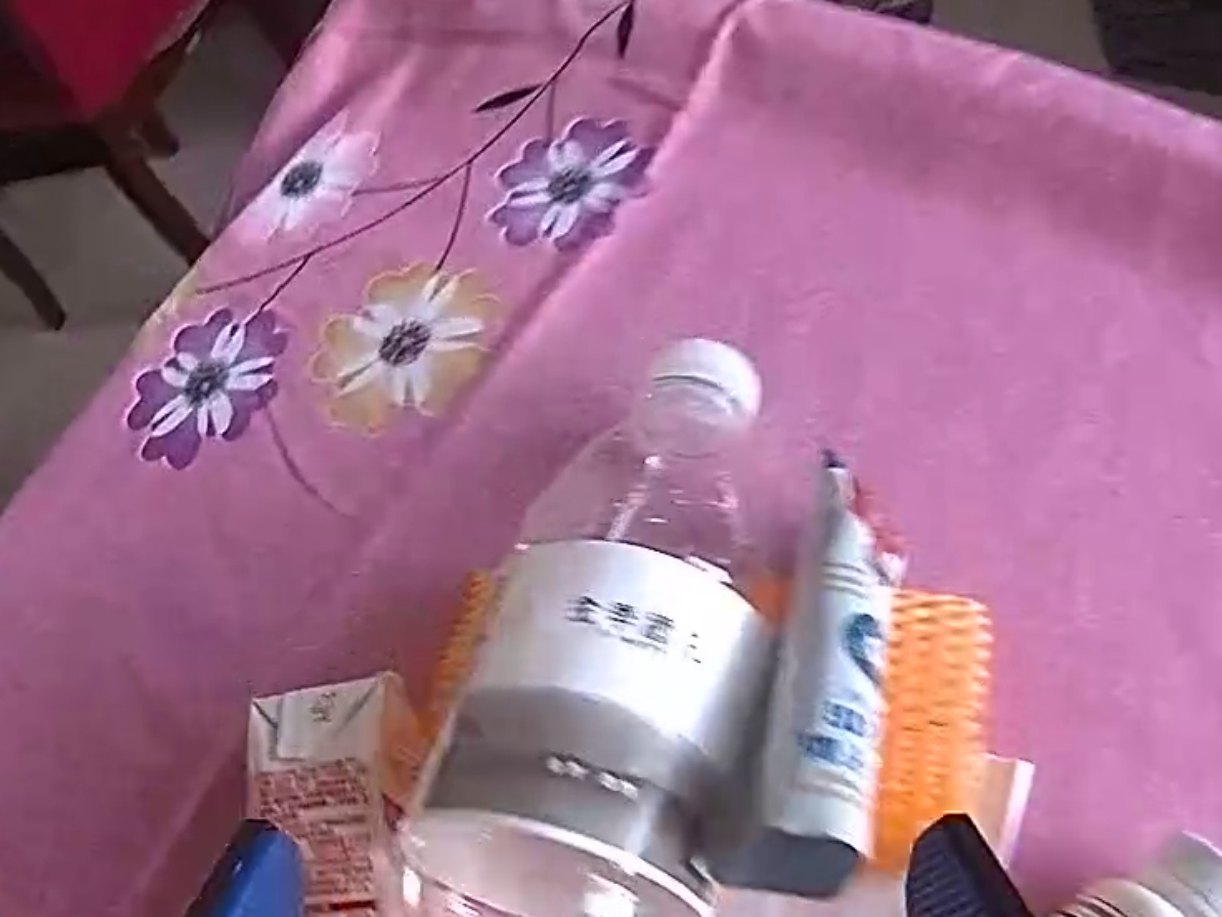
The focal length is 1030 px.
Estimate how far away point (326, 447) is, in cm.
34.3
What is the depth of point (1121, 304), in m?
0.289
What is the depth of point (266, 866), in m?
0.105
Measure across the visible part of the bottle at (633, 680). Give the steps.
True size ~ 6.0 cm
Edges: (487, 623), (751, 727)
Size in the image = sqrt((751 - 487)**2 + (727 - 623)**2) = 284 px
